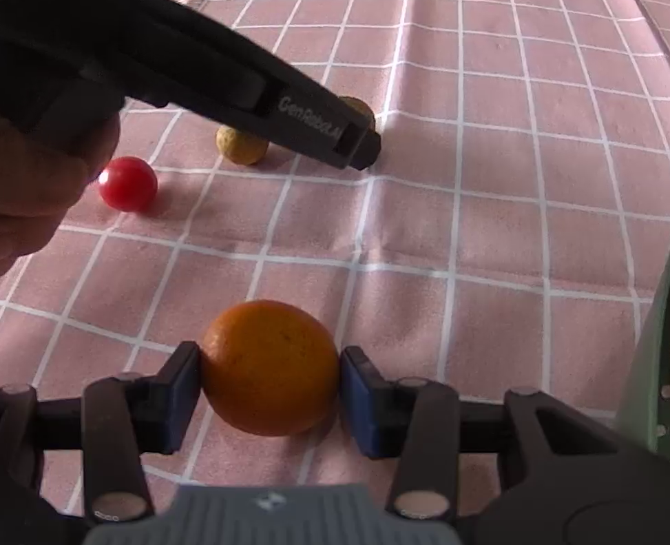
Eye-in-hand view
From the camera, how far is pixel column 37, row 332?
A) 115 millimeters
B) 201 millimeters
B
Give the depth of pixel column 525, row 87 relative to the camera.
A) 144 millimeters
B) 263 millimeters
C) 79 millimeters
B
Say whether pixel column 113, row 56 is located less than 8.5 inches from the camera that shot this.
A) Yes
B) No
A
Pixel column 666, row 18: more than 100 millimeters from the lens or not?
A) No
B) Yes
B
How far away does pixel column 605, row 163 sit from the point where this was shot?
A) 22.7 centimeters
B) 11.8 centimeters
A
